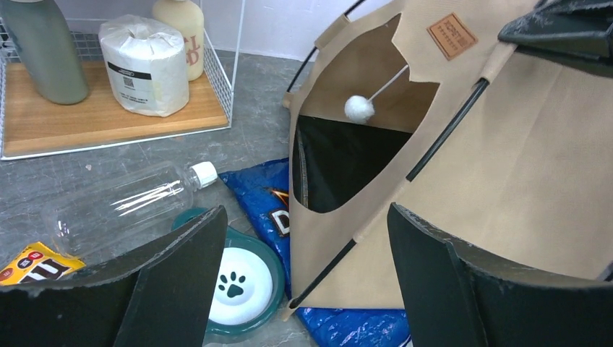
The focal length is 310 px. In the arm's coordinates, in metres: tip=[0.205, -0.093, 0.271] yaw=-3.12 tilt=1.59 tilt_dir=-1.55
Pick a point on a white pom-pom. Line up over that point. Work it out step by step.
White pom-pom: at (358, 105)
Where the gripper would land: (248, 334)
Offset right in the picture ≈ 0.119 m
Offset up in the picture ≈ 0.308 m
Picture right, in the arm's axes = (cos(yaw), sin(yaw)) = (cos(-3.12), sin(-3.12)) = (-1.000, -0.022)
Picture up, in the arm's axes = (-sin(yaw), cos(yaw)) = (0.022, -1.000)
Move = offset right × picture right + offset up × picture up = 0.119 × (-1.000, -0.022) + 0.308 × (0.022, -1.000) = (-0.112, -0.311) m
Goal = tip + move = (0.205, -0.093) + (-0.112, -0.311) = (0.093, -0.404) m
Distance to move = √((-0.112)² + (-0.311)²) = 0.331 m
Lined up before moving (within 0.02 m)? 0.331 ≥ 0.02, so no
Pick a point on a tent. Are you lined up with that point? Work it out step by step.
Tent: at (481, 144)
Where the gripper would land: (248, 334)
Offset right in the picture ≈ 0.184 m
Offset up in the picture ≈ 0.134 m
Picture right, in the arm's axes = (cos(yaw), sin(yaw)) = (cos(-3.12), sin(-3.12)) = (-1.000, -0.022)
Picture up, in the arm's axes = (-sin(yaw), cos(yaw)) = (0.022, -1.000)
Move = offset right × picture right + offset up × picture up = 0.184 × (-1.000, -0.022) + 0.134 × (0.022, -1.000) = (-0.181, -0.138) m
Goal = tip + move = (0.205, -0.093) + (-0.181, -0.138) = (0.024, -0.231) m
Distance to move = √((-0.181)² + (-0.138)²) = 0.228 m
Lined up (within 0.02 m)? 0.228 ≥ 0.02, so no
